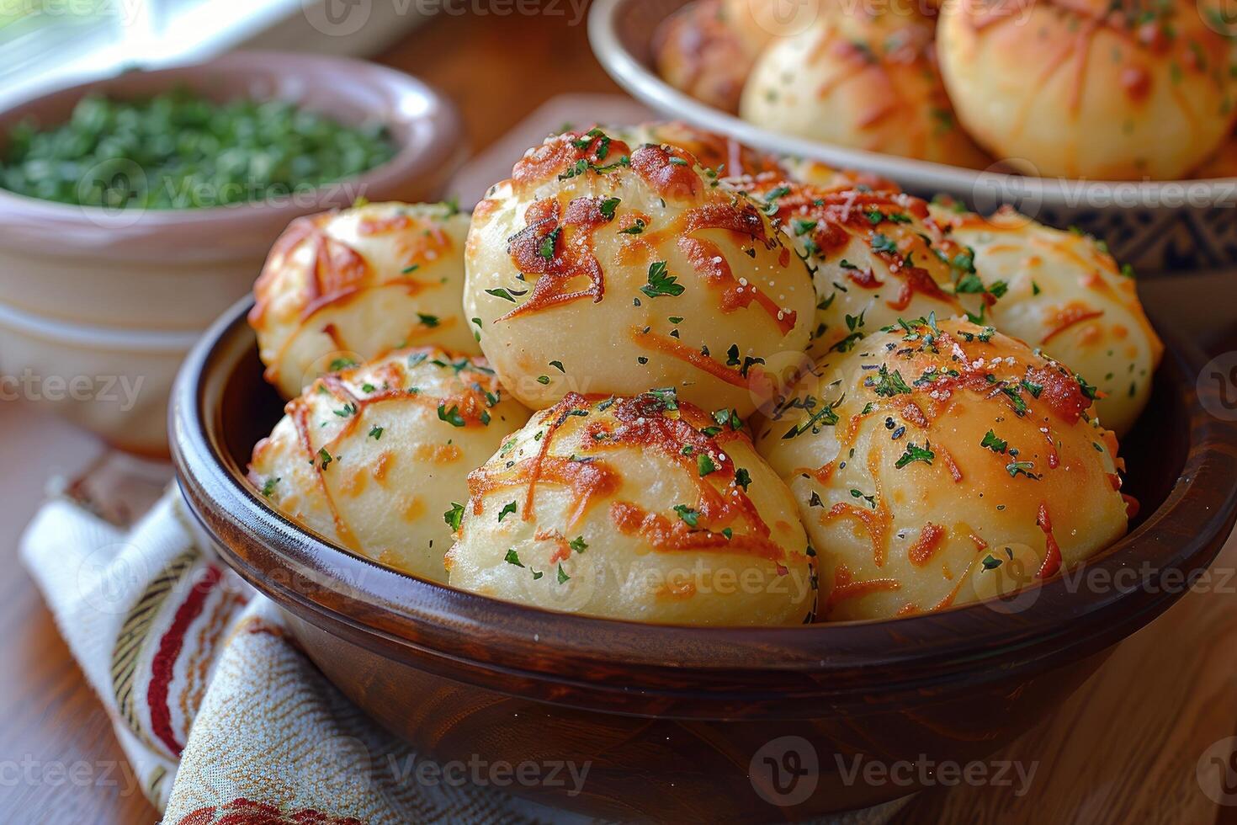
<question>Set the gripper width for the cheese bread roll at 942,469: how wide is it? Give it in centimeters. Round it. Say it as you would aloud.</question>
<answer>Six centimetres.</answer>
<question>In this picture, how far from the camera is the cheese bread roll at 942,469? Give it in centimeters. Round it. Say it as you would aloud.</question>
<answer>Twenty-nine centimetres.</answer>
